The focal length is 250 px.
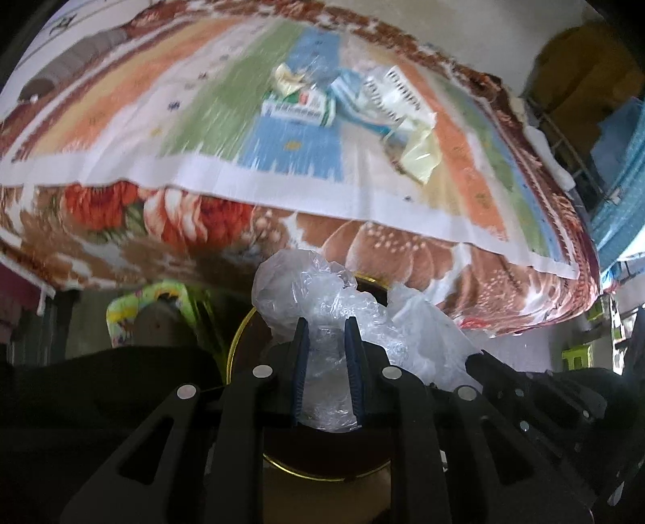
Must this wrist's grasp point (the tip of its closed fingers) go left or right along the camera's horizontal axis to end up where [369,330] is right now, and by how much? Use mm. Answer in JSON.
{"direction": "right", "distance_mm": 27}

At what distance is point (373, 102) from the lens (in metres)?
0.326

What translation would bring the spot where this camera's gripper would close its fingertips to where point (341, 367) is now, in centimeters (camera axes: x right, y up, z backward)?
(0.9, -2.3, -0.3)

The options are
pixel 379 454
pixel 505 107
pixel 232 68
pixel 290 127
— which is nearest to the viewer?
pixel 379 454

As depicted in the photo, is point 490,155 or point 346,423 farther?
point 490,155

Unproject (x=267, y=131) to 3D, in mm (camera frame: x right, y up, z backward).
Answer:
(-73, 169, -271)

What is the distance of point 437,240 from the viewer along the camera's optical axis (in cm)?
28.1

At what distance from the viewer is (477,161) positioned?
43.5 cm

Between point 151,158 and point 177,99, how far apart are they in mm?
139

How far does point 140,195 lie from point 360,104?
0.339 meters

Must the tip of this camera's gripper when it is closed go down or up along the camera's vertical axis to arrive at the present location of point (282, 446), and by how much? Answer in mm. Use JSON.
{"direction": "down", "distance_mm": 149}

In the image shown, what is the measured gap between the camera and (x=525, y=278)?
33.7 cm

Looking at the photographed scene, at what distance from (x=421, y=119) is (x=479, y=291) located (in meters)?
0.283

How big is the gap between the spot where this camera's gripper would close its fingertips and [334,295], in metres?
0.025

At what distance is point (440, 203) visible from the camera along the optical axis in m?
0.302

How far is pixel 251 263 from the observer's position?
0.252m

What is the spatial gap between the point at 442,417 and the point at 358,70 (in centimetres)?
63.2

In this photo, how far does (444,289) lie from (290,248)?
0.719 feet

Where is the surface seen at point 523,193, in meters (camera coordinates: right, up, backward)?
(0.506, 0.187, -0.467)

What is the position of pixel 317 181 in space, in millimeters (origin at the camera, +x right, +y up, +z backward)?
(-10, 90, -254)

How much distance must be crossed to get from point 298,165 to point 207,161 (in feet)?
0.331

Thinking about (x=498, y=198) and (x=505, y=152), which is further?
(x=505, y=152)

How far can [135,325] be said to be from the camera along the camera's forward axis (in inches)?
14.15

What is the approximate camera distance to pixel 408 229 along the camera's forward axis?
26.8 cm

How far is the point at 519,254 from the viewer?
345mm

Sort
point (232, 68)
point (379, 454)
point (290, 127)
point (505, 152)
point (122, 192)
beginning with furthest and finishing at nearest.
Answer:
point (505, 152)
point (232, 68)
point (290, 127)
point (379, 454)
point (122, 192)

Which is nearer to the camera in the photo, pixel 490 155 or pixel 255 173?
pixel 255 173
